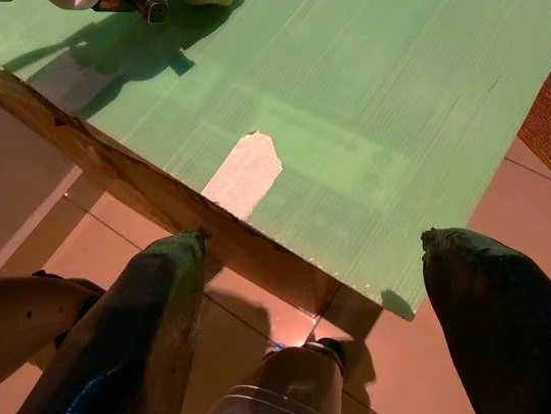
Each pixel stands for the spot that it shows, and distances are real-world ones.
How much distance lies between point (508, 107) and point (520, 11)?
0.235 feet

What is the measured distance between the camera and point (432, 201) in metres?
0.209

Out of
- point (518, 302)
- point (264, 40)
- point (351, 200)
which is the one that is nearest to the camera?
point (518, 302)

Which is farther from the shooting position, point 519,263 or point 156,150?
point 156,150

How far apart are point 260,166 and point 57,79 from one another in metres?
0.152

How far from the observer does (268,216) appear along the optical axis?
0.220 m

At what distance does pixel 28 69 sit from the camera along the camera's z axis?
27.4cm

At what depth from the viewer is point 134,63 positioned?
10.44 inches

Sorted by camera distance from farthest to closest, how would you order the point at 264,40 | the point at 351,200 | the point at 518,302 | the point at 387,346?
the point at 387,346
the point at 264,40
the point at 351,200
the point at 518,302

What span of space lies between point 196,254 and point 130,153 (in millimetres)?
187

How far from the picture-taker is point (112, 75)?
264 mm

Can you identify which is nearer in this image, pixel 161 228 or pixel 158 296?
pixel 158 296

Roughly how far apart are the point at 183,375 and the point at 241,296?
0.688m

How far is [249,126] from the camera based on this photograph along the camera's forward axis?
238mm

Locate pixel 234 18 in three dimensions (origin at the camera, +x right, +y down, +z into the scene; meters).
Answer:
(-0.027, -0.124, 0.270)

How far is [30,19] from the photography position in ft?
0.943

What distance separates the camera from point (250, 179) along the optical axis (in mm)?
227

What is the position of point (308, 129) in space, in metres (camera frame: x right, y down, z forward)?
(0.019, -0.044, 0.233)

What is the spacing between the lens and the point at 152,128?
247mm

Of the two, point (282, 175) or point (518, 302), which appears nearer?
point (518, 302)

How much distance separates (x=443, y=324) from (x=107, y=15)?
290 millimetres

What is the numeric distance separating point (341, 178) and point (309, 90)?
2.39 inches

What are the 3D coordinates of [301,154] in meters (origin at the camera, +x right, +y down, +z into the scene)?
(0.014, -0.029, 0.228)
